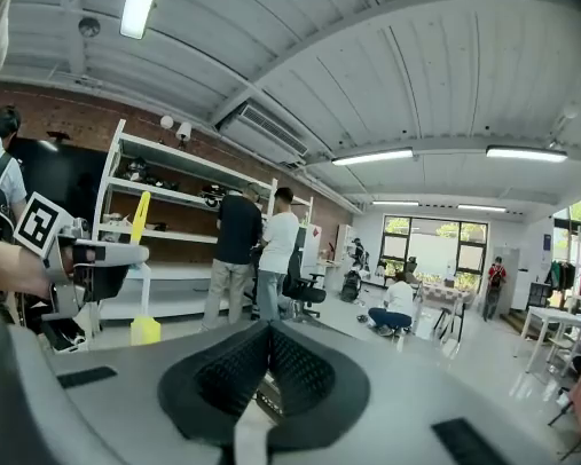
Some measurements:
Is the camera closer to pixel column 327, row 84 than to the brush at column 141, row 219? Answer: no
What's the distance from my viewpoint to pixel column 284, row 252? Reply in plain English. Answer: Approximately 1.73 m.
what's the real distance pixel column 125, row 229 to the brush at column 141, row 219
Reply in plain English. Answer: Straight line: 1.56 m.
